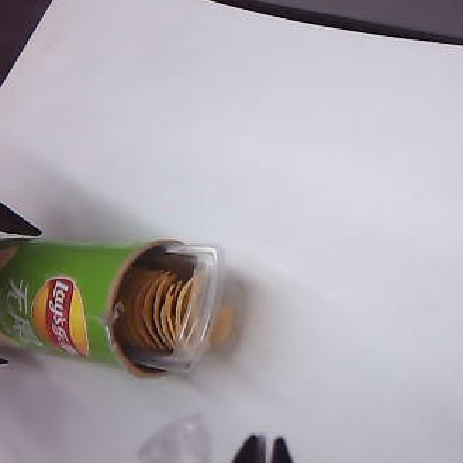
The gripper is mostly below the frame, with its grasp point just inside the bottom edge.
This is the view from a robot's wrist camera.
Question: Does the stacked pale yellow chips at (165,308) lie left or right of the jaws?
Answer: left

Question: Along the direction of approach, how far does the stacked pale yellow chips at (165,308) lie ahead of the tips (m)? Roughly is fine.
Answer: 0.18

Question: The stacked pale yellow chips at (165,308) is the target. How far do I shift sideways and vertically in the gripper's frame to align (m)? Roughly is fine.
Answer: left: 0.07 and down: 0.13

